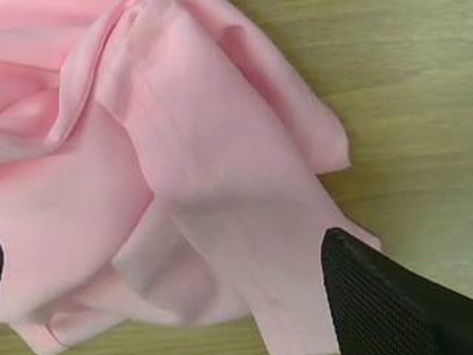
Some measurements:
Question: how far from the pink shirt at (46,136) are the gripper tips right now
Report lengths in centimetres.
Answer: 8.0

